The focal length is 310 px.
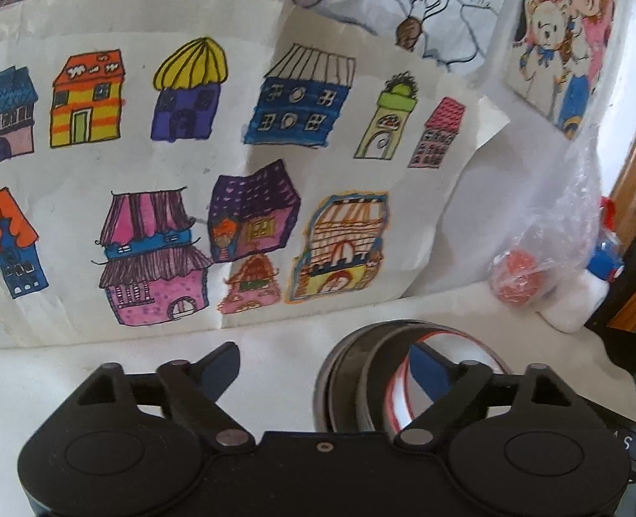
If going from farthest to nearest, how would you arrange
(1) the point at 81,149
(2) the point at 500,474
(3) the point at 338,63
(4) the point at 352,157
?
(4) the point at 352,157 > (3) the point at 338,63 > (1) the point at 81,149 > (2) the point at 500,474

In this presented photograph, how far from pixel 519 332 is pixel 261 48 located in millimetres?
392

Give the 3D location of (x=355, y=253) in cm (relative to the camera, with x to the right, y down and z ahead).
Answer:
(3.0, -0.4, 25.4)

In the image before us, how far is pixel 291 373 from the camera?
22.4cm

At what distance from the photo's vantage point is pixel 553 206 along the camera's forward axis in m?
0.305

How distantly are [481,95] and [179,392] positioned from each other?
266 mm

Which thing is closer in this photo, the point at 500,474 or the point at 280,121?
the point at 500,474

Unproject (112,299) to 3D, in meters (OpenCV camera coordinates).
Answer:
(-0.143, 0.026, 0.183)

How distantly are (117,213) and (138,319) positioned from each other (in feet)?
0.293

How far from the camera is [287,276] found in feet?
0.776

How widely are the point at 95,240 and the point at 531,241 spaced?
42.9 cm

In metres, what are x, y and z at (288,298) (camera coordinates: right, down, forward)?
(-0.024, 0.032, 0.250)

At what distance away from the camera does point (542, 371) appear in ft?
0.257

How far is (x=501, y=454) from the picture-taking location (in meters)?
0.046

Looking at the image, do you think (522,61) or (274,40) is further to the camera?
(522,61)

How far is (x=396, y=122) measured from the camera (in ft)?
0.634

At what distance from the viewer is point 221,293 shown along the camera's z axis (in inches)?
8.67

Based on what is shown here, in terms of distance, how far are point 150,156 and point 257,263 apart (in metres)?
0.106

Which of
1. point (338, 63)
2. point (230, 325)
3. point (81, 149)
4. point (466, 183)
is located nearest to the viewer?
point (81, 149)

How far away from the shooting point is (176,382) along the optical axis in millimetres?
82

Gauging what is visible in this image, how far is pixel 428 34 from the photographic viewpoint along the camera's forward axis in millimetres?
155

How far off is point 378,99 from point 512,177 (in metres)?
0.212

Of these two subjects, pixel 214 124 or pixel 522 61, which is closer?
pixel 214 124
